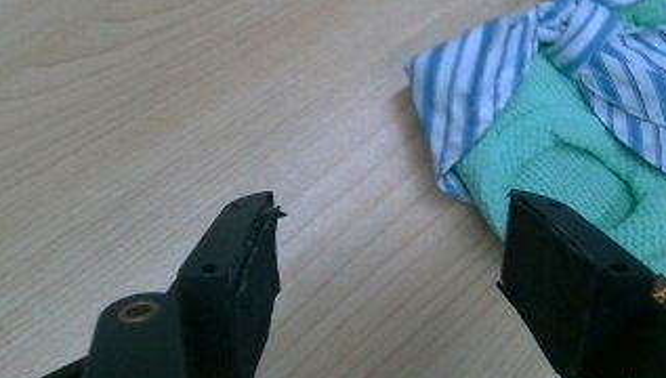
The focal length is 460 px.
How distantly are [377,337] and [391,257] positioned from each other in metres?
0.03

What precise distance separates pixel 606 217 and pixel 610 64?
0.06 meters

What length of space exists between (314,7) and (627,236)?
147mm

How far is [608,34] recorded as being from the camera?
163 mm

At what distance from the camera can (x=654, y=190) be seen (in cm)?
16.5

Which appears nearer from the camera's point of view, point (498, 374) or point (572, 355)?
point (572, 355)

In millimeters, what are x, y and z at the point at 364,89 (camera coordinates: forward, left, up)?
(178, -12, 39)

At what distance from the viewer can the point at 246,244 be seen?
81 millimetres

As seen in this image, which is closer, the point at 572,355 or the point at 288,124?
the point at 572,355

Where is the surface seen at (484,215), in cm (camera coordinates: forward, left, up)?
(15.7, -5.2, -0.9)

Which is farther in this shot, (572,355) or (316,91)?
(316,91)

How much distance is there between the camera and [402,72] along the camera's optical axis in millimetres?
180

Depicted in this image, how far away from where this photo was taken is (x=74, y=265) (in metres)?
0.16

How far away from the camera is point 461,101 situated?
155mm

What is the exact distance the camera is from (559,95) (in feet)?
0.56

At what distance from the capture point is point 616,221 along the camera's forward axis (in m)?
0.17

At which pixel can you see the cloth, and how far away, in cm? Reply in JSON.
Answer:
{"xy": [633, 145], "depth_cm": 16.5}

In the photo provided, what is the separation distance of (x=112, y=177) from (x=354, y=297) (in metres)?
0.10
